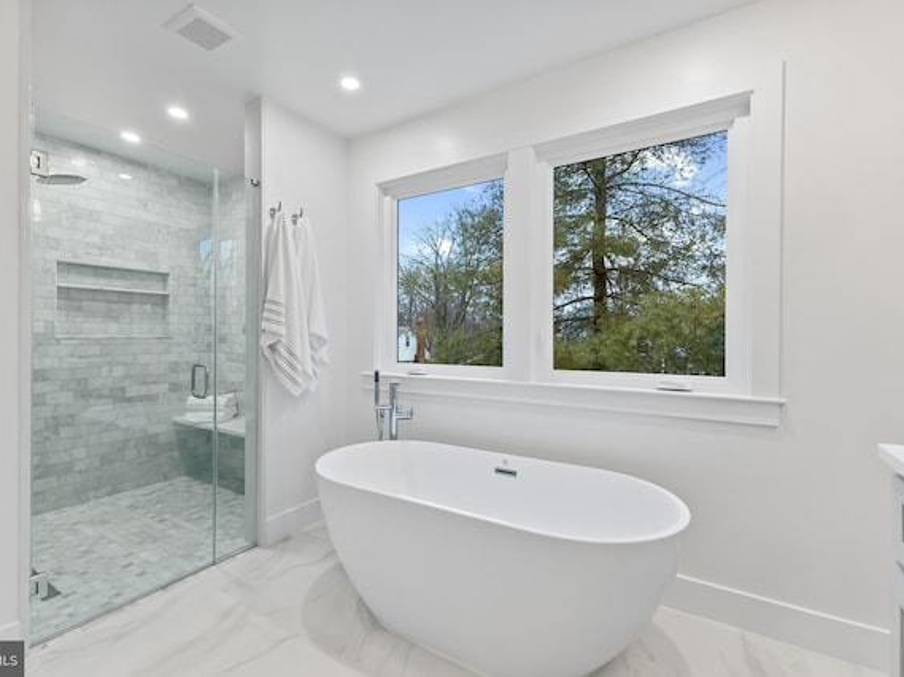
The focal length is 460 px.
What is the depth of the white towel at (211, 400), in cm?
251.0
